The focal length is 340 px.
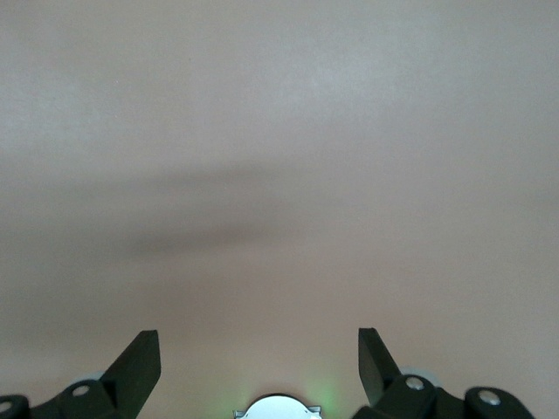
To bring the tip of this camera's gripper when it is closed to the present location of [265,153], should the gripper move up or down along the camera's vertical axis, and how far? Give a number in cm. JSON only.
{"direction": "up", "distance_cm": 15.9}

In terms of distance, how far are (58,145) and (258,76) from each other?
36.3 centimetres

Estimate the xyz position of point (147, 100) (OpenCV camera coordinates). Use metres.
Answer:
(-0.223, -0.183, 0.557)

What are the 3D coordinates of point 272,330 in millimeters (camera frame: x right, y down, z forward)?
(-19, 240, 677)

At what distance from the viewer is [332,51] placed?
535mm

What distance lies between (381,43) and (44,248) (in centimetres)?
69.9

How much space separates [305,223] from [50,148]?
46.4cm

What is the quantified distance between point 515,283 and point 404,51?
0.482m

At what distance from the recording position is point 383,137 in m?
0.572

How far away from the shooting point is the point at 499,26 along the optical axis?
522 mm

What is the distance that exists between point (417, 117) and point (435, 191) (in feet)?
0.441

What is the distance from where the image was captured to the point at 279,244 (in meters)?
0.627

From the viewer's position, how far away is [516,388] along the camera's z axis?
2.336ft

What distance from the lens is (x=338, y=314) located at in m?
0.666

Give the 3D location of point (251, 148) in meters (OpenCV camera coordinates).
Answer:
(-0.052, -0.106, 0.579)

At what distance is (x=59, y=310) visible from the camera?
66.8 centimetres

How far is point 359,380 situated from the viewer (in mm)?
710

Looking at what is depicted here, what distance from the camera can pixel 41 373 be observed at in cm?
71.0

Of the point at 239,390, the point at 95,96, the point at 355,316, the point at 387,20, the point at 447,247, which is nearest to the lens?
the point at 387,20

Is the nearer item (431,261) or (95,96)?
(95,96)

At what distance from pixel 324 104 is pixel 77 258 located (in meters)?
0.537

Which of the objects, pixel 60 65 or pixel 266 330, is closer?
pixel 60 65

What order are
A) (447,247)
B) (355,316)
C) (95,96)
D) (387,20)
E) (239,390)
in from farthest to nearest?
(239,390), (355,316), (447,247), (95,96), (387,20)

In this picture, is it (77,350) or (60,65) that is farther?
(77,350)

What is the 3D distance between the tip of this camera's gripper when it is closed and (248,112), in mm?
459

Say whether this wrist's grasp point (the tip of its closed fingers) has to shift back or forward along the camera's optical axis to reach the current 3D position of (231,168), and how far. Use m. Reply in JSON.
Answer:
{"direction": "forward", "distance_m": 0.424}

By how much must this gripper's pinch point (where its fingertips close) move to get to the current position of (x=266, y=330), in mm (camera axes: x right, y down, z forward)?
(-19, 180, 514)
